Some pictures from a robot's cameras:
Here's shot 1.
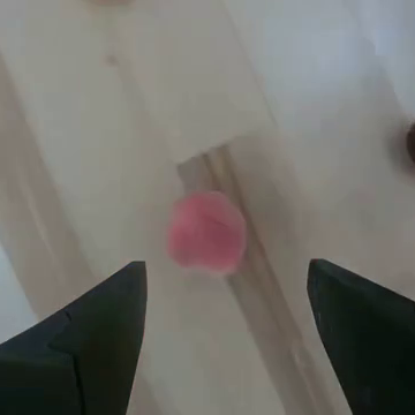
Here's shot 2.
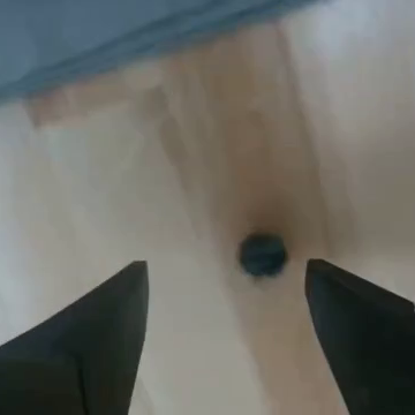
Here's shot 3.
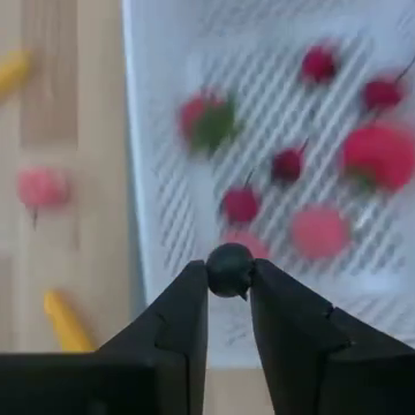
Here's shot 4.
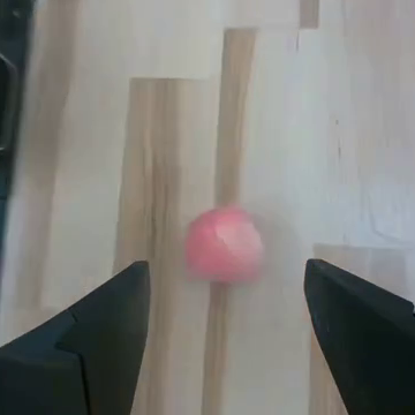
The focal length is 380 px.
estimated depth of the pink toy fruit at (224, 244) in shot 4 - 5.4 inches
